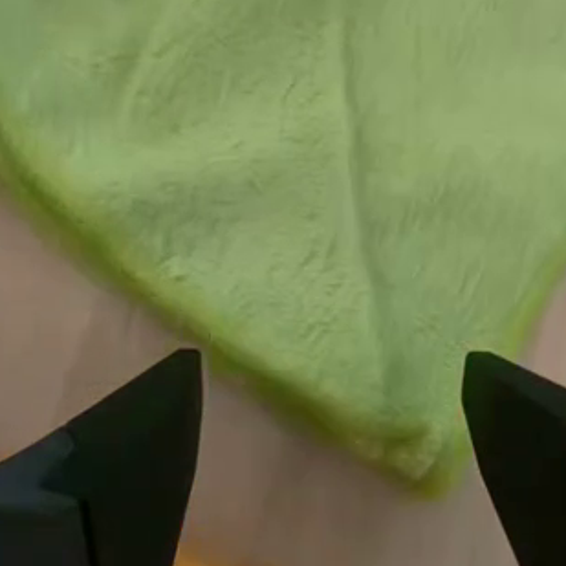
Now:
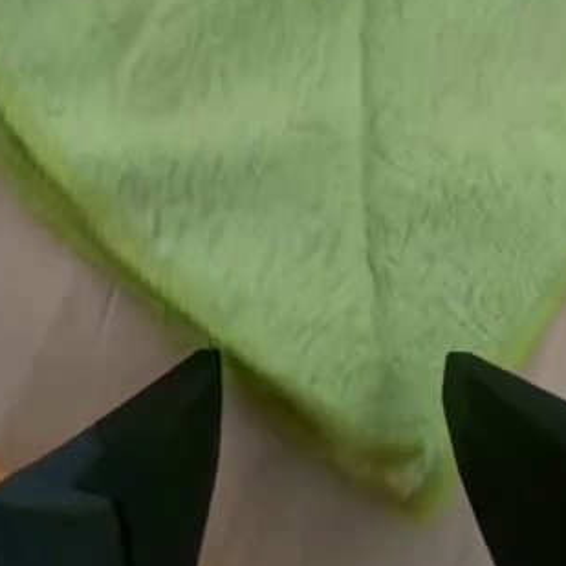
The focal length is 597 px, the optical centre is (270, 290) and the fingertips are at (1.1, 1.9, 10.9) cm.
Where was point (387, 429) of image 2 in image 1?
[394, 415]
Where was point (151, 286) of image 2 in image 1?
[166, 302]
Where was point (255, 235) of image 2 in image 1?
[259, 246]
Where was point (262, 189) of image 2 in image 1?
[262, 203]
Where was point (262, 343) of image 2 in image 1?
[271, 345]
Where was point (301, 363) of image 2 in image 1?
[309, 361]
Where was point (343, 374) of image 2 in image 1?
[349, 368]
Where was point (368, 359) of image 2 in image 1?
[371, 353]
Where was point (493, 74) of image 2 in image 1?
[472, 72]
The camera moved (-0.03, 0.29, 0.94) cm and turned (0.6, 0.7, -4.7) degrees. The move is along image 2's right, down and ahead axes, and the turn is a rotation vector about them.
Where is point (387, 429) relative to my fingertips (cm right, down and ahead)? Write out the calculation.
Match in image 1: (394, 415)
Lens distortion: small
With the camera's turn undone = (394, 415) rotated by (-0.6, -0.7, 4.7) degrees = (376, 431)
Shift in x = 376 - 387 = -11 px
Pixels from centre = 376 - 270 = 106 px
Depth = (focal length × move right - pixels from centre × move ahead) / shift = (597 × (-0.03) - 106 × 0.94) / (-11) = (-17.91 - 99.64) / (-11) = -117.55 / (-11) = 10.7 cm
Right of the camera = (x - centre x) × depth / focal length = (387 - 270) × 10.7 / 597 = 2.1 cm
Down from the camera = (y - centre y) × depth / focal length = (429 - 290) × 10.7 / 597 = 2.5 cm
Offset = (right, down, depth) - fingertips = (2.1, 2.5, 10.7) - (1.1, 1.9, 10.9) = (1.0, 0.6, -0.2) cm
Between the fingers? yes
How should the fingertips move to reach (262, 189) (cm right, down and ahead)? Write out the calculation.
Match in image 1: (262, 203)
Lens distortion: small
With the camera's turn undone = (262, 203) rotated by (-0.6, -0.7, 4.7) degrees = (262, 209)
Shift in y = 209 - 189 = 20 px
Pixels from centre = 209 - 290 = -81 px
Depth = (focal length × move down - pixels from centre × move ahead) / shift = (597 × 0.29 - (-81) × 0.94) / 20 = (173.13 - (-76.14)) / 20 = 249.27 / 20 = 12.5 cm
Right of the camera = (x - centre x) × depth / focal length = (262 - 270) × 12.5 / 597 = -0.2 cm
Down from the camera = (y - centre y) × depth / focal length = (189 - 290) × 12.5 / 597 = -2.1 cm
Offset = (right, down, depth) - fingertips = (-0.2, -2.1, 12.5) - (1.1, 1.9, 10.9) = (-1.3, -4.0, 1.6) cm
Between the fingers? no
